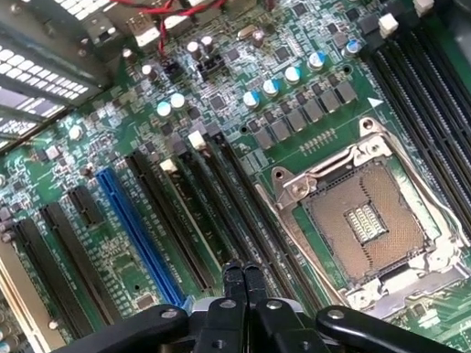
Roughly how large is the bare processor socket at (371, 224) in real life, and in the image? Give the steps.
Physical size ≈ 8.5 cm
Endpoints: (333, 154), (410, 294)
Apparent size = √((410 − 333)² + (294 − 154)²) = 160 px
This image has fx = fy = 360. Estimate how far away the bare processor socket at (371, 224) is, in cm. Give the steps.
Depth = focal length × physical size ÷ apparent size = 360 × 8.5 ÷ 160 = 19.1 cm
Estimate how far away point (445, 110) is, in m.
0.190
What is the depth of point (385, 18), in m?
0.181
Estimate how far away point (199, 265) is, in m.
0.202
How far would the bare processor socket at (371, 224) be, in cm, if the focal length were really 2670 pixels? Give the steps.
Depth = focal length × physical size ÷ apparent size = 2670 × 8.5 ÷ 160 = 141.8 cm
